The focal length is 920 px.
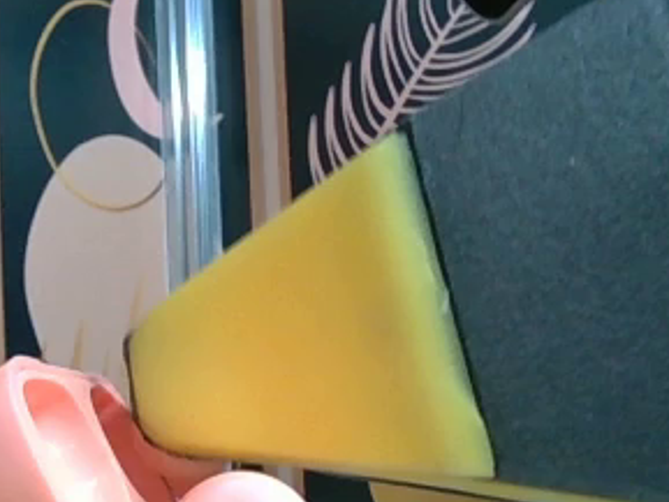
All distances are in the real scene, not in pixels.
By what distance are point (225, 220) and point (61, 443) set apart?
80.1 centimetres

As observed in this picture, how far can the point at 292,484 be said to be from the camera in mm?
831

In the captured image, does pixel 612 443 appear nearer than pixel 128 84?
Yes

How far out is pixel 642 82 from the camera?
9.5 centimetres

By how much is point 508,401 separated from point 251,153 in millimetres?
790

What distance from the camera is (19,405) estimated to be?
71 millimetres

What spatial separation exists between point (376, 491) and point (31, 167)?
401mm

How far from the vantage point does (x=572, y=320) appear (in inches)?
3.53

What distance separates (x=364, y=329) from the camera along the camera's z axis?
91 millimetres

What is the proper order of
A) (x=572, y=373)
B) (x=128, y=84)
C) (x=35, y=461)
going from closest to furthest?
(x=35, y=461)
(x=572, y=373)
(x=128, y=84)

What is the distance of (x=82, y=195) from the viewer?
2.496ft

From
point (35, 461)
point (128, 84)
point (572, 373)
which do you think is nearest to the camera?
point (35, 461)

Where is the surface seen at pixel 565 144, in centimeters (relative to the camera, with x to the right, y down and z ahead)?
(2.2, -1.0, 9.3)

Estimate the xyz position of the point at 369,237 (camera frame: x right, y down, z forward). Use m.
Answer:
(0.003, -0.001, 0.091)

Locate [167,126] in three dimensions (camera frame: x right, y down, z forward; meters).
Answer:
(-0.159, -0.118, 0.871)

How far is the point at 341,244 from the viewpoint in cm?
9.2

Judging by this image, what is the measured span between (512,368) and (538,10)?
0.708 meters

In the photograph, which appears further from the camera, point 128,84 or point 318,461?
point 128,84

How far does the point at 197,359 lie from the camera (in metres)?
0.098

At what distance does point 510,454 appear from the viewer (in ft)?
0.284

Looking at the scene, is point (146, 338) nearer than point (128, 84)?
Yes

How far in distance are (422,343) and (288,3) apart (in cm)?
80.2
